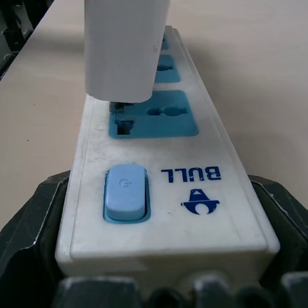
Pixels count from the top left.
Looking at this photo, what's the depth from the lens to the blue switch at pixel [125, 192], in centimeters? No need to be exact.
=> Approx. 7 centimeters
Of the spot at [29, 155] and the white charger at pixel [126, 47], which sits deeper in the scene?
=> The spot at [29, 155]
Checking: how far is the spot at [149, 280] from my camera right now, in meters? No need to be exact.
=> Approx. 0.06 meters
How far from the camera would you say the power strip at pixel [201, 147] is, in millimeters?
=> Approx. 84 millimeters
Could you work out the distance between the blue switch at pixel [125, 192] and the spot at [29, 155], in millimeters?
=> Approx. 90 millimeters
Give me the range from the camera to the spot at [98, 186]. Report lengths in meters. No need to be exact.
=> Approx. 0.07 meters
